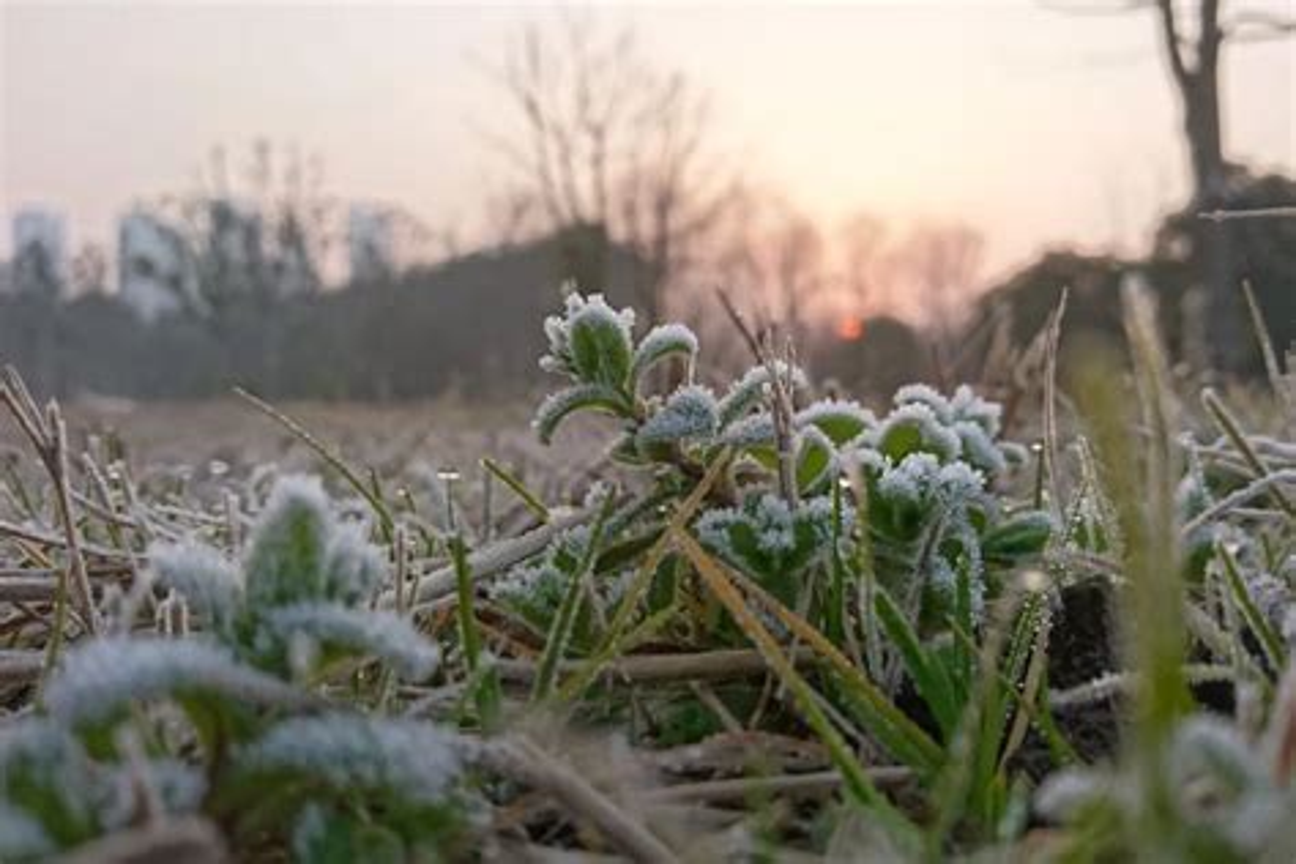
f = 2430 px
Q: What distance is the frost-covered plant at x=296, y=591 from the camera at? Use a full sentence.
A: Relative to the camera, the frost-covered plant at x=296, y=591 sits at a depth of 9.6 inches.
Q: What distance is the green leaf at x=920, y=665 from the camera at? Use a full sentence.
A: Relative to the camera, the green leaf at x=920, y=665 sits at a depth of 11.0 inches.
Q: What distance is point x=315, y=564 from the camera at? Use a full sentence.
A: Relative to the camera, point x=315, y=564 sits at a depth of 9.6 inches.
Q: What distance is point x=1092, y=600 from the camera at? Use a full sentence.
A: Relative to the camera, point x=1092, y=600 sits at a depth of 13.1 inches.
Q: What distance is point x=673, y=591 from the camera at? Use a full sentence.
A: Relative to the camera, point x=673, y=591 sits at a depth of 12.6 inches.
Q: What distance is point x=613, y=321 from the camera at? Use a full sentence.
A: Relative to the camera, point x=613, y=321 sits at a depth of 12.6 inches.
